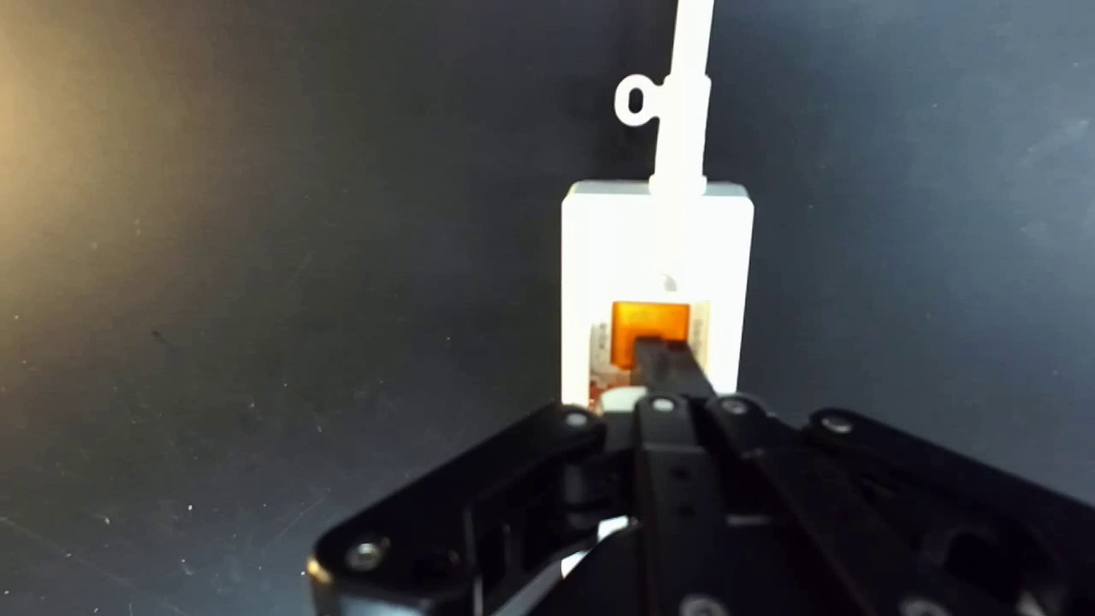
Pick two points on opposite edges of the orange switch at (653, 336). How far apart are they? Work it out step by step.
Real size ≈ 2.2 cm
Edges: (610, 335), (689, 337)
Size in the image = √((689 - 610)² + (337 - 335)²) = 79 px
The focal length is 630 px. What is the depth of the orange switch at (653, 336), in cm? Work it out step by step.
Depth = focal length · real size / size in the image = 630 · 2.2 / 79 = 17.5 cm
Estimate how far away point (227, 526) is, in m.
0.27
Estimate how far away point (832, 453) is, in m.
0.11
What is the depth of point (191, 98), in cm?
21.4
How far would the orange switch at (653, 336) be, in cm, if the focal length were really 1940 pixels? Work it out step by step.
Depth = focal length · real size / size in the image = 1940 · 2.2 / 79 = 54.0 cm
